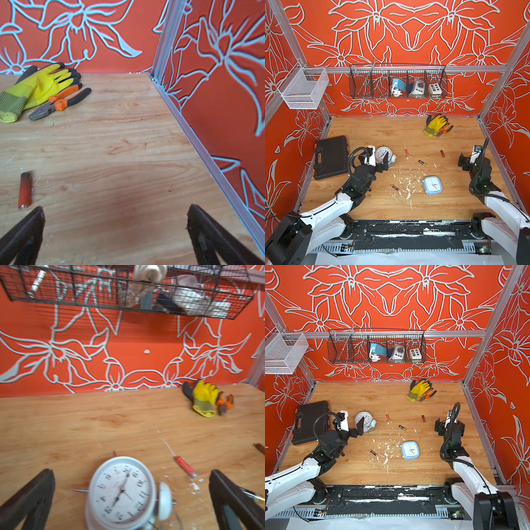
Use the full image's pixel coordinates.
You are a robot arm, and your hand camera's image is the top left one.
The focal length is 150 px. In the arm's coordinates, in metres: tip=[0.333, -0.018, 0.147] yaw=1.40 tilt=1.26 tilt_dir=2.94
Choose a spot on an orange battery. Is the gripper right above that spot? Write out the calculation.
Orange battery: at (24, 190)
Where the gripper would land: (107, 252)
Gap right in the image ~ -0.127 m
Gap up in the image ~ 0.064 m
Image right, in the arm's axes = (cos(yaw), sin(yaw)) = (cos(1.40), sin(1.40)) = (0.170, 0.985)
Image up, in the arm's axes = (-sin(yaw), cos(yaw)) = (-0.985, 0.170)
Move = gap right * image right + gap up * image up = -0.127 * (0.170, 0.985) + 0.064 * (-0.985, 0.170) = (-0.085, -0.114) m
Target = tip + move = (0.333, -0.018) + (-0.085, -0.114) = (0.248, -0.132) m
Distance to move = sqrt((-0.085)**2 + (-0.114)**2) = 0.142 m
Lined up (within 0.02 m)? 0.142 >= 0.02, so no
